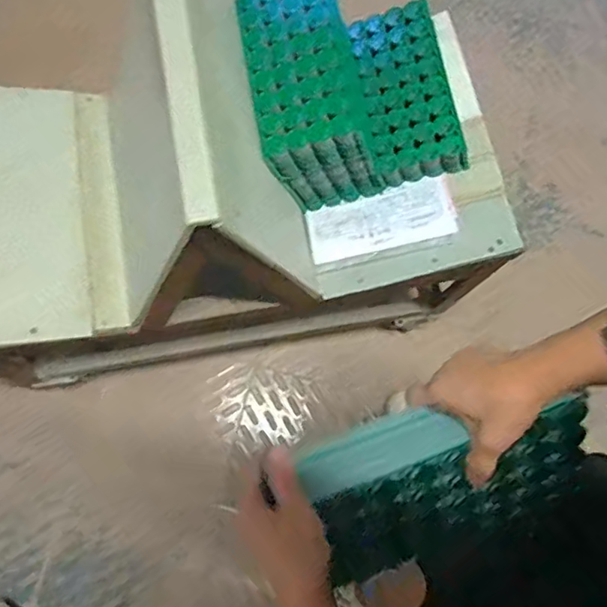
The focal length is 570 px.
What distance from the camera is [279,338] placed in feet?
4.206

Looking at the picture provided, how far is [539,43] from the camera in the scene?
1.532 m

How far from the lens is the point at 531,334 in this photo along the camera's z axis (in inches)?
50.42

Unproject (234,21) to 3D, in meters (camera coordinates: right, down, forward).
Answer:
(-0.097, -0.394, 0.773)

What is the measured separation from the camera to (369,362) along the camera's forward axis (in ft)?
4.232

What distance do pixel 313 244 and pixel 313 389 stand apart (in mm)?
482

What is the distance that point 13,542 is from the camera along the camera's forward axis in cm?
117.9

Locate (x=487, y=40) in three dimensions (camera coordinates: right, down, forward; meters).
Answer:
(0.496, -0.714, 1.546)

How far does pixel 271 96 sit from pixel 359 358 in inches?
27.15

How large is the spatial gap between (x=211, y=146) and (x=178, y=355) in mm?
758

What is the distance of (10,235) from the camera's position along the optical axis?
817 millimetres

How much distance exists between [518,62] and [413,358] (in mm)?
890

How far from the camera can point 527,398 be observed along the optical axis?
43.4cm

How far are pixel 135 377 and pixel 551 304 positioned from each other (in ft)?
3.224

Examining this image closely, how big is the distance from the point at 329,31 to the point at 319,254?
12.49 inches

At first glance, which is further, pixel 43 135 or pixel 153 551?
pixel 153 551

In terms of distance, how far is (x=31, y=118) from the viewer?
0.873 meters

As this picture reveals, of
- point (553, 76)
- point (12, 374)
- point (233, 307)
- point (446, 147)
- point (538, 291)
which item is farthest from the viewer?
point (553, 76)

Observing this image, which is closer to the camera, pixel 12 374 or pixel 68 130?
pixel 68 130

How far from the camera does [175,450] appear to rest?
132.9 centimetres

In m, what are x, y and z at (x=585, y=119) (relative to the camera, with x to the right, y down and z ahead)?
(0.715, -0.470, 1.476)

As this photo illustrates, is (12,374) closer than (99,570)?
Yes

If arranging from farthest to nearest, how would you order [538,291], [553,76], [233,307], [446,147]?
1. [553,76]
2. [538,291]
3. [233,307]
4. [446,147]
